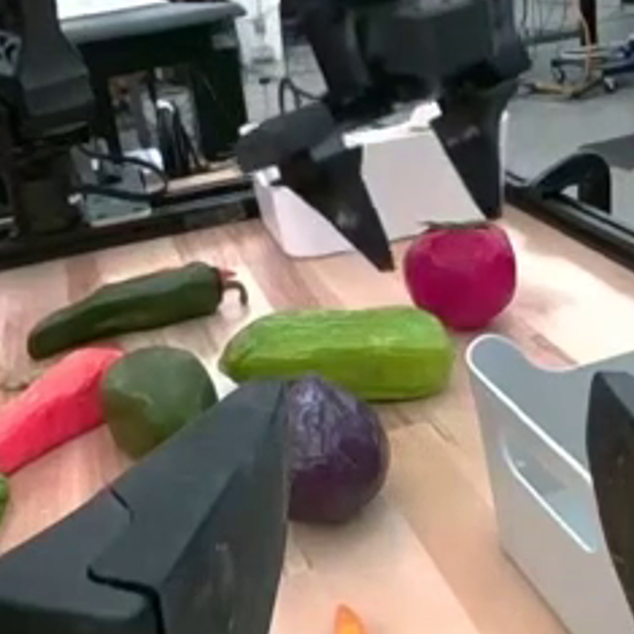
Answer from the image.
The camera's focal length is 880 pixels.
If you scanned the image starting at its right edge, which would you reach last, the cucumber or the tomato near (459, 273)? The cucumber.
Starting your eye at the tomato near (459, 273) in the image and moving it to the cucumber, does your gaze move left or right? Left.
